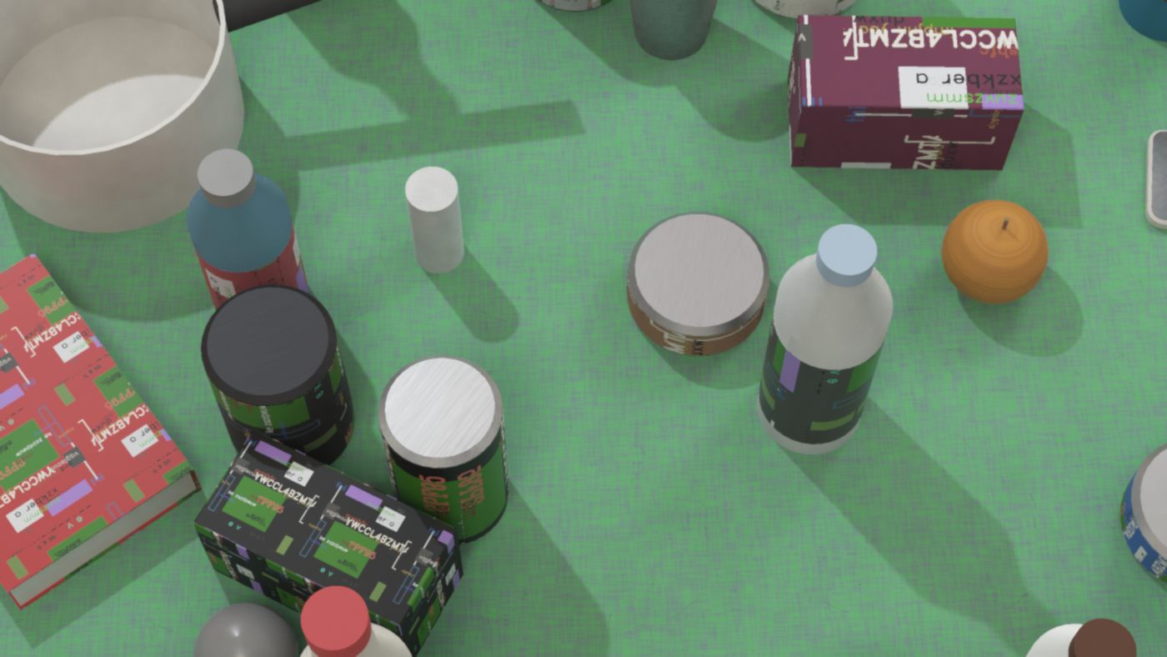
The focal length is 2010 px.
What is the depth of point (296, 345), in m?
1.094
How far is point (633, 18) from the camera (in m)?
1.300
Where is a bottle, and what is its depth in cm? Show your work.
Position in the image: (824, 343)
Opposite edges: (771, 322), (879, 354)
Apparent size = sqrt((879 - 771)^2 + (354 - 322)^2) = 113 px
Physical size ≈ 6.1 cm
Depth = focal length * physical size / apparent size = 2010 * 6.1 / 113 = 108.5 cm
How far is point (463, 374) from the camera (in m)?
1.073
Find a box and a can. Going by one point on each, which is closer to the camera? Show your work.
Box: pixel (328, 539), depth ≈ 108.2 cm
Can: pixel (698, 283), depth ≈ 119.7 cm
Comparison: 108.2 < 119.7
Closer: box
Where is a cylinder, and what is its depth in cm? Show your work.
Position in the image: (435, 219)
Opposite edges: (410, 223), (460, 216)
Apparent size = sqrt((460 - 410)^2 + (223 - 216)^2) = 50 px
Physical size ≈ 3.0 cm
Depth = focal length * physical size / apparent size = 2010 * 3.0 / 50 = 120.6 cm
